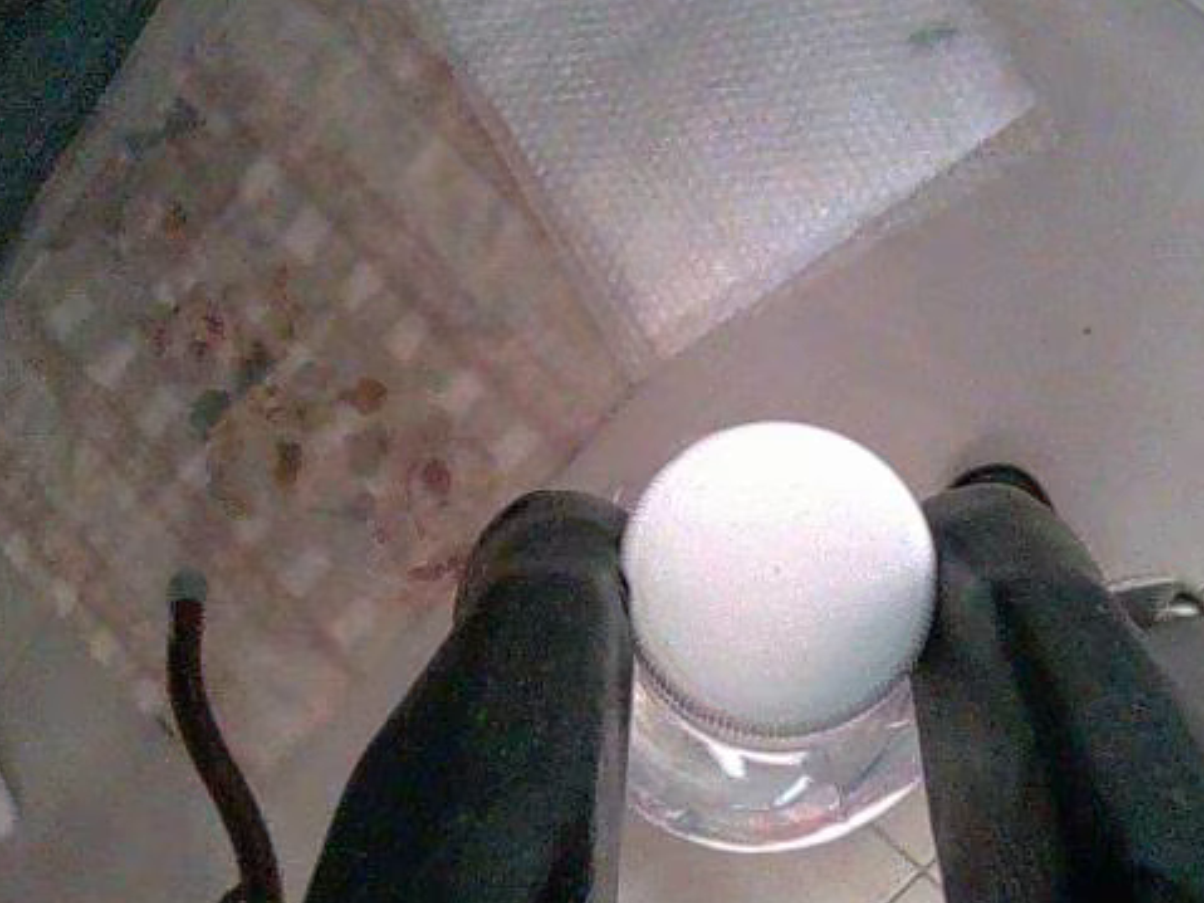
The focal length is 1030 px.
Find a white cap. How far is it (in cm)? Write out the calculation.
Location: (775, 544)
Edge pixels: (779, 423), (779, 735)
Apparent span = 735 - 423 = 312 px
Physical span ≈ 2.7 cm
Distance from the camera = focal length × physical span / apparent span = 1030 × 2.7 / 312 = 8.9 cm
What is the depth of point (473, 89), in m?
0.653
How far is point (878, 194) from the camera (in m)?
0.608
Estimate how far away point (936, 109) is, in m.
0.596
